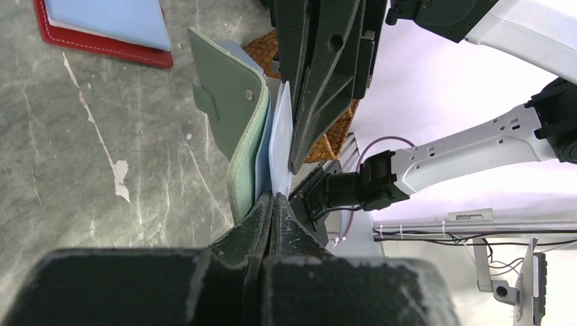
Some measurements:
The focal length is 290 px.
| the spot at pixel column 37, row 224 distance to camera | 17.8 cm |
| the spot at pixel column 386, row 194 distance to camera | 47.8 cm |
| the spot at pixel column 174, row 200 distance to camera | 26.9 cm |
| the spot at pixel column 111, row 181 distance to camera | 22.1 cm |
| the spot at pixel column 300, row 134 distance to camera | 17.8 cm |
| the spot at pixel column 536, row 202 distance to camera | 70.6 cm |
